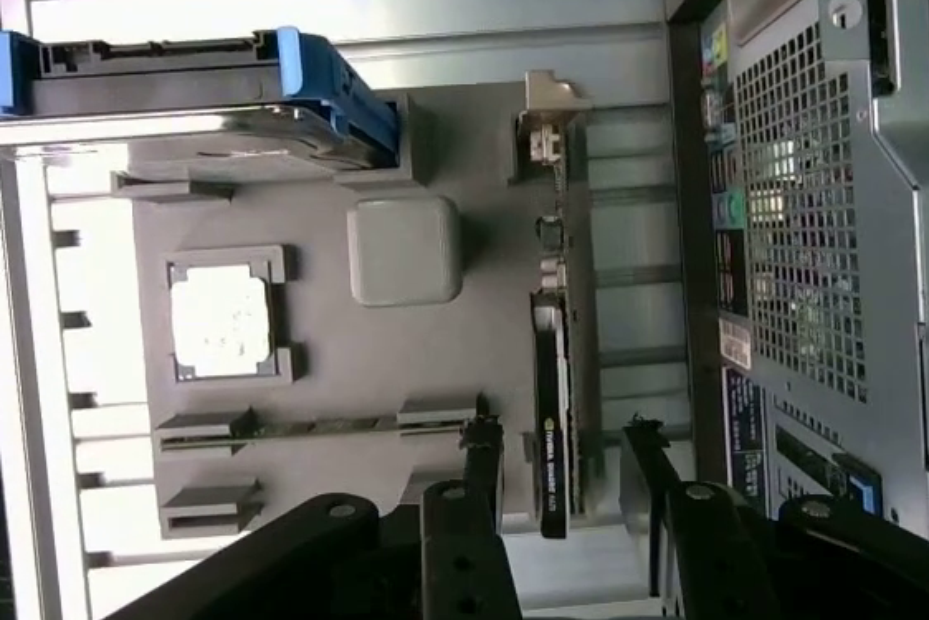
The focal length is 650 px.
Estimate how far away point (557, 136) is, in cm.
23.6
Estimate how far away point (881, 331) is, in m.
0.169
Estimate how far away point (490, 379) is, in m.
0.313
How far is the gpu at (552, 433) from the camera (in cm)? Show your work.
Physical size ≈ 9.3 cm
Opposite edges: (548, 293), (556, 537)
Size in the image = √((556 − 548)² + (537 − 293)²) = 244 px
Distance = focal length × physical size / size in the image = 650 × 9.3 / 244 = 24.8 cm
